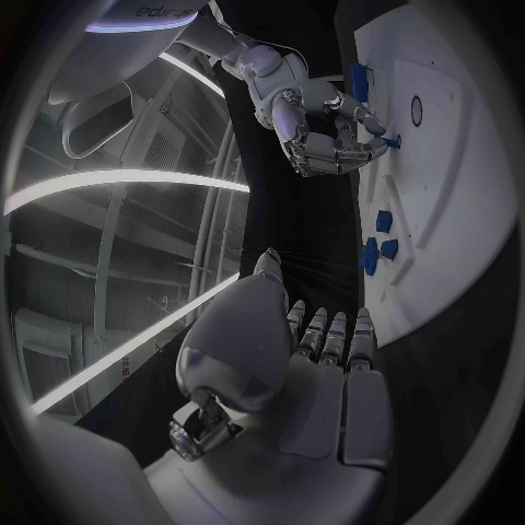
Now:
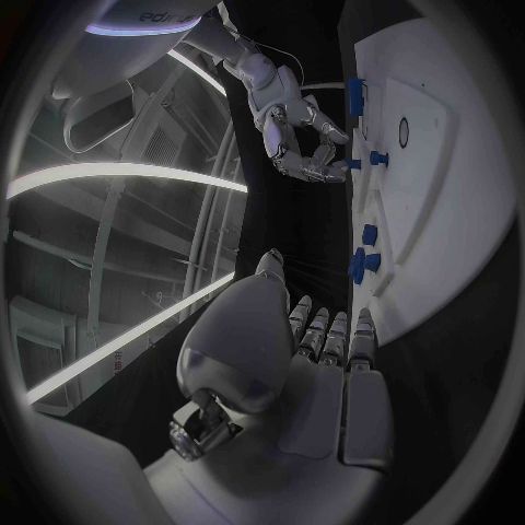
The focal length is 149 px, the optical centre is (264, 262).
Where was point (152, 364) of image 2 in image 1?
[160, 369]
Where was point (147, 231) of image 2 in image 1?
[150, 236]
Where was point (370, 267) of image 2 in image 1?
[386, 254]
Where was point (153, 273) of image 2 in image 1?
[158, 279]
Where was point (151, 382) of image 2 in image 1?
[159, 387]
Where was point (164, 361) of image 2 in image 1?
[172, 365]
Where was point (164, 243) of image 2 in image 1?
[168, 247]
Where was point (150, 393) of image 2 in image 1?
[158, 398]
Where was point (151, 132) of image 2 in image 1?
[150, 138]
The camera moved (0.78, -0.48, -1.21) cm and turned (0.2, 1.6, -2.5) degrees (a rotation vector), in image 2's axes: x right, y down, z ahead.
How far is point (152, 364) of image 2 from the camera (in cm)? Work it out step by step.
Same point in image 1: (160, 369)
Lens distortion: too large to triangulate
Depth ≈ 69.1 cm
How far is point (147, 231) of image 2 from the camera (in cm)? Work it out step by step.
Same point in image 1: (150, 236)
Lens distortion: too large to triangulate
Depth ≈ 193.2 cm
